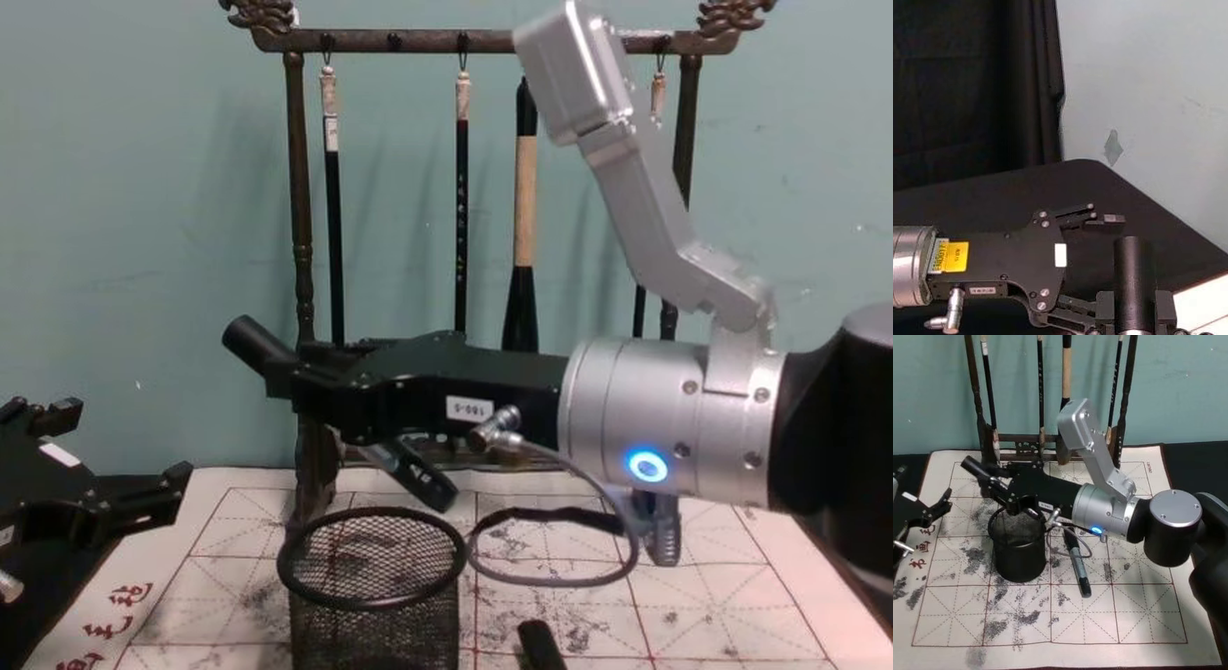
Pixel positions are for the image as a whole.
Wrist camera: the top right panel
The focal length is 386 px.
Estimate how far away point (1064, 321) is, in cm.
26.4
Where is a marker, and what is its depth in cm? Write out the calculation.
Pixel: (1133, 284)
Opposite edges: (1115, 309), (1155, 309)
Apparent size = 1155 − 1115 = 40 px
True size ≈ 1.7 cm
Depth = focal length × true size / apparent size = 386 × 1.7 / 40 = 16.4 cm
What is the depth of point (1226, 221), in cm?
51.8
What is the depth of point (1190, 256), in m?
0.508
